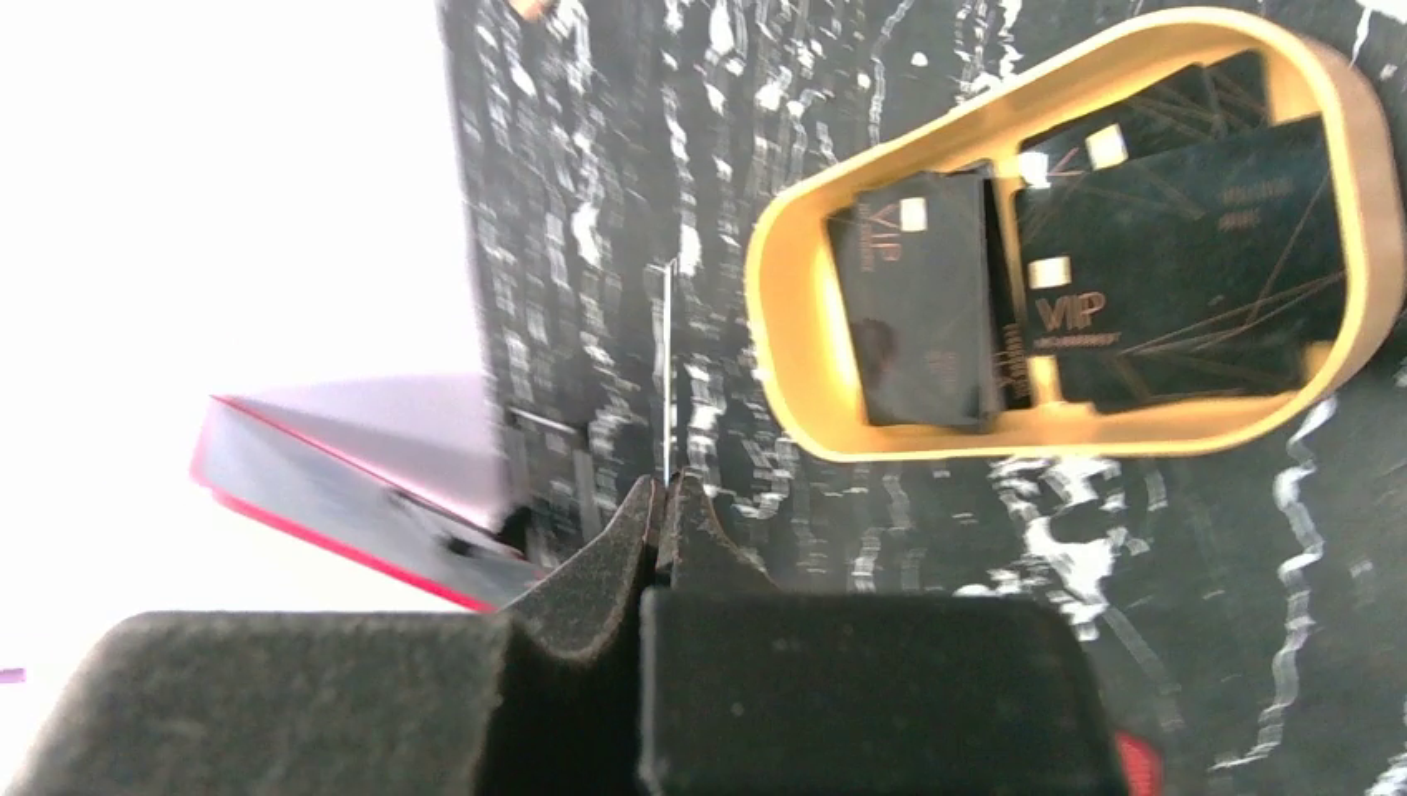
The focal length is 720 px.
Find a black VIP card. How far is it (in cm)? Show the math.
Pixel: (911, 232)
Endpoints: (906, 177), (919, 424)
Size in pixels = sqrt((919 - 906)**2 + (424 - 177)**2) = 247 px
Real size ~ 8.8 cm
Depth = focal length * real size / size in pixels = 720 * 8.8 / 247 = 25.7 cm
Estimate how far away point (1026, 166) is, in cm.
22.6
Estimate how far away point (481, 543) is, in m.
0.64
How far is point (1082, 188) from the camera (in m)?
0.21
